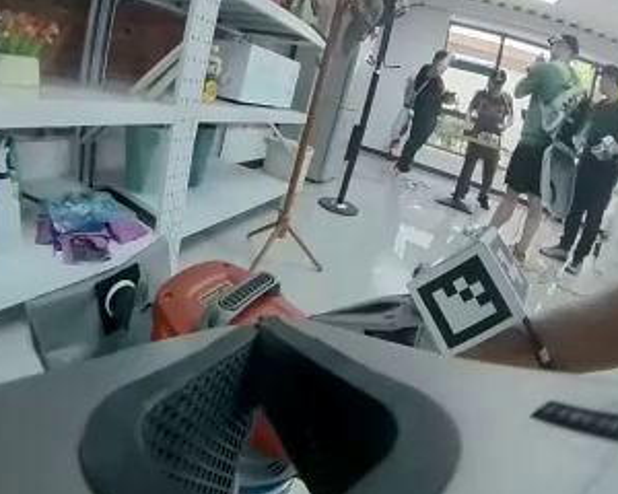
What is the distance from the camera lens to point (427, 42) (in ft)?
13.871

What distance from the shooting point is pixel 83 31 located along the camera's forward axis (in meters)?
0.854

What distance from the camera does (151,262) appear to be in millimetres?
504

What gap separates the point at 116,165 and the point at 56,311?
3.974ft

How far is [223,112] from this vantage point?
978 millimetres

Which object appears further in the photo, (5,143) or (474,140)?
(474,140)

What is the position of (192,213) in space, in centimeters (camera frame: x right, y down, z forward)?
(-45.7, -12.5, 117.1)

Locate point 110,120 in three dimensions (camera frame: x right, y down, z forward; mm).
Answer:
(-463, -285, 593)

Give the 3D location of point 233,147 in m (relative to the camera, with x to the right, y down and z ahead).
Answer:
(-0.530, -0.708, 2.095)

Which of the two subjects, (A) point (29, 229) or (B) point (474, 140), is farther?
(B) point (474, 140)

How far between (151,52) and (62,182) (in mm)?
770

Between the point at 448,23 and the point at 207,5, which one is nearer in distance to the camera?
the point at 207,5

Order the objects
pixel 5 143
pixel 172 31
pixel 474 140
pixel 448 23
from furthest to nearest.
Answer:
pixel 448 23, pixel 474 140, pixel 172 31, pixel 5 143

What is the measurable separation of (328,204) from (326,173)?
0.599 meters

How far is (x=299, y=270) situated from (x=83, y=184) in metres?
0.999

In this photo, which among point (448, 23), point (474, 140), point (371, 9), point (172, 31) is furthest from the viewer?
point (448, 23)

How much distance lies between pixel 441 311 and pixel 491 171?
12.170ft

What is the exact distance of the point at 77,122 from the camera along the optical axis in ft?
1.711

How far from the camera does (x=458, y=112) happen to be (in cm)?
476.0

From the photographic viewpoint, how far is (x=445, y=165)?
202.92 inches

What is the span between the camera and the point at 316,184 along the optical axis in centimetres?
264.0

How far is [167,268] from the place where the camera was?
1.835 feet

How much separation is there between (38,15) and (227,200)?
1.120m
